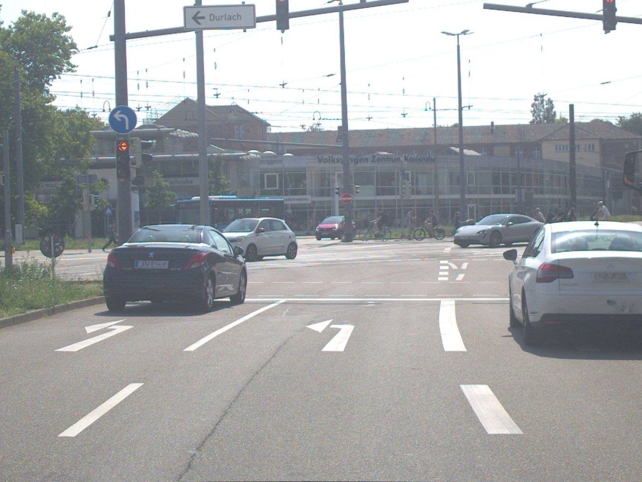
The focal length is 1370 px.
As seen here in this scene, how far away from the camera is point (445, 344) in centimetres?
1646

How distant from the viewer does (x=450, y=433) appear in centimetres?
977

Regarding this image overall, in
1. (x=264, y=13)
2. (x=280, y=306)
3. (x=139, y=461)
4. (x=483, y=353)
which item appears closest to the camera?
(x=139, y=461)

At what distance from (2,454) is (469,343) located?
8.62 metres

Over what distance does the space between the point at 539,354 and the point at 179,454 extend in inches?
287

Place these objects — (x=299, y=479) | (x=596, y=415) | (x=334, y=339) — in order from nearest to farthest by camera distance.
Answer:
(x=299, y=479), (x=596, y=415), (x=334, y=339)

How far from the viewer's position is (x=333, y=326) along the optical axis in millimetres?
19027

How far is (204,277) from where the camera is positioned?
840 inches

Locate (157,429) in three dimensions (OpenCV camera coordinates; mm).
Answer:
(-1173, 1346, 9846)

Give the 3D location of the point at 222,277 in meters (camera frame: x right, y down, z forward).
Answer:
(-1.55, 0.57, 21.69)

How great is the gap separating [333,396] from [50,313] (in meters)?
9.41

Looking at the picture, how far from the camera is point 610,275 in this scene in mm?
15178

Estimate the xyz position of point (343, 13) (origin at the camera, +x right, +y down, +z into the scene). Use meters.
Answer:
(0.48, -4.73, 28.74)

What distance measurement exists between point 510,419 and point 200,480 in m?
3.30

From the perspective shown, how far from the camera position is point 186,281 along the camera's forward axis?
70.0 ft

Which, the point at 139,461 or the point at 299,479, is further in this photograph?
the point at 139,461

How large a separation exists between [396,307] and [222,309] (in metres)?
3.07

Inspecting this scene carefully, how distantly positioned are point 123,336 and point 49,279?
8.37m

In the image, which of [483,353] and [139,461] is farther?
[483,353]

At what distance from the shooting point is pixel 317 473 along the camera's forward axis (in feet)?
27.0

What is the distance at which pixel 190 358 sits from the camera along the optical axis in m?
14.7

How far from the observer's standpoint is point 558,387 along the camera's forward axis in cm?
1245
